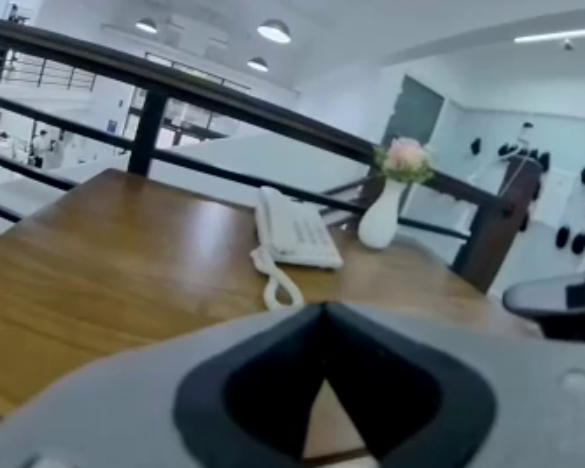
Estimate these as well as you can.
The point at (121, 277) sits 33.8 centimeters from the camera.
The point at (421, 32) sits 196.5 centimeters from the camera.
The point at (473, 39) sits 152.1 centimeters from the camera.
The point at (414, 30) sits 205.4 centimeters from the camera.
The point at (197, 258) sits 46.1 centimeters from the camera.
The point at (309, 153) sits 251.3 centimeters from the camera.
